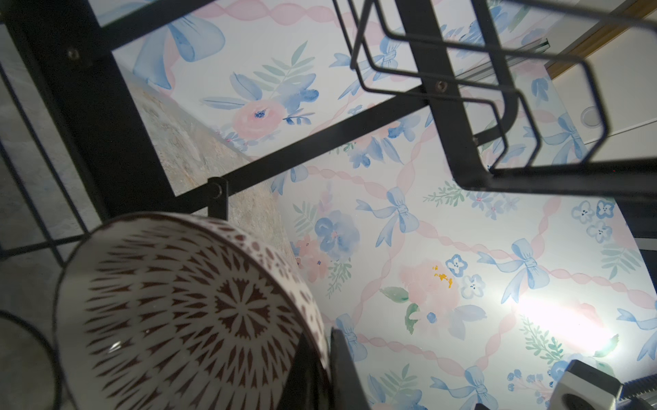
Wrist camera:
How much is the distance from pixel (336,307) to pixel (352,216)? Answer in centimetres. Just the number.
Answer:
26.4
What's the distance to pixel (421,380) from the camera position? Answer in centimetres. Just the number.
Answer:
66.7
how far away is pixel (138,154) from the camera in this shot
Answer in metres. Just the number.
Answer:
0.129
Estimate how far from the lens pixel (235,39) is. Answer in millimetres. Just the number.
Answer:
293
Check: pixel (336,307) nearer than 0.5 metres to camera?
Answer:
No
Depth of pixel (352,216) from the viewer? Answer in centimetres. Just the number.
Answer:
71.2
